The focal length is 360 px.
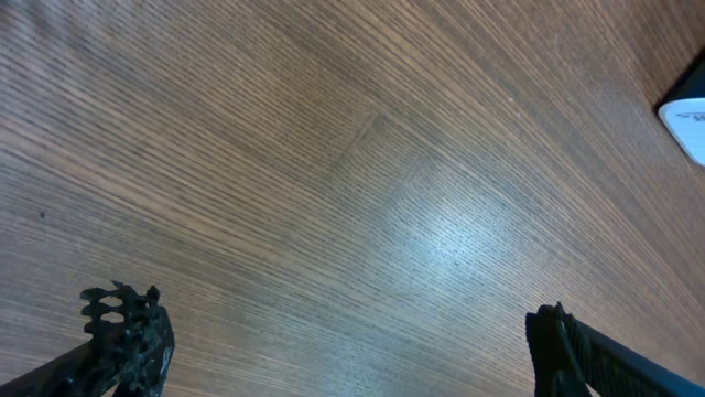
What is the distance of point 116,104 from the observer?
0.459ft

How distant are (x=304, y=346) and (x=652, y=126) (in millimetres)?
262

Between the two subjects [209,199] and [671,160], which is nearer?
[209,199]

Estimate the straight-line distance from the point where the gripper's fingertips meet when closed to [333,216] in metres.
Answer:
0.10

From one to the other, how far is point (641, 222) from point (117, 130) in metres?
0.33

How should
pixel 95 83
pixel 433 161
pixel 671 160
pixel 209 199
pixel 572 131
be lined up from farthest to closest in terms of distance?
pixel 671 160 > pixel 572 131 > pixel 433 161 > pixel 209 199 > pixel 95 83

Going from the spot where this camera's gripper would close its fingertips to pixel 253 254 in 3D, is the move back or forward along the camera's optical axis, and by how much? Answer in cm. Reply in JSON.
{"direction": "forward", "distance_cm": 8.5}

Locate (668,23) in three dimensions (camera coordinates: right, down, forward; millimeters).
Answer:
(181, -101, 204)

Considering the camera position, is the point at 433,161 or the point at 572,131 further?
the point at 572,131

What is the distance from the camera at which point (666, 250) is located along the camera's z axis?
0.28m

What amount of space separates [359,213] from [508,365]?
0.631 ft

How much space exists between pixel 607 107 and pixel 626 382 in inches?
8.00

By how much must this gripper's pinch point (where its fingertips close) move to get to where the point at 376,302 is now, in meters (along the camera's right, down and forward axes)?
(0.015, 0.028, 0.120)

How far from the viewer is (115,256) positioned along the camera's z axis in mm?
161

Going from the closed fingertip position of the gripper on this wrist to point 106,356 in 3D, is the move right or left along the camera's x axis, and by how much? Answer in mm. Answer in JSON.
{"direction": "left", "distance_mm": 48}

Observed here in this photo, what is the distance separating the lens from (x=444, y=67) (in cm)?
17.4

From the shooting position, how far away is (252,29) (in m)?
0.14

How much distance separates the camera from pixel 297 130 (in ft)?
0.54

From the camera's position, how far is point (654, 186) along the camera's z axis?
9.94 inches

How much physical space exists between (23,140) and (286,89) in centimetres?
10.3

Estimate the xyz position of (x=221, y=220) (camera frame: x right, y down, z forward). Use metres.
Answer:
(-0.062, 0.010, 0.169)

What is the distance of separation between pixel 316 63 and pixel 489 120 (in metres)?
0.10

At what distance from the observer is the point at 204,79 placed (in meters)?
0.15

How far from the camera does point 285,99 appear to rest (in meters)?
0.16

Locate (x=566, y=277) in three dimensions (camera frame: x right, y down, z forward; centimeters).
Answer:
(15.6, 5.7, 26.0)

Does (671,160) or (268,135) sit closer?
(268,135)

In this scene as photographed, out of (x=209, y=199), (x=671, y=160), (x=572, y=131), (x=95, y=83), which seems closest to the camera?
(x=95, y=83)
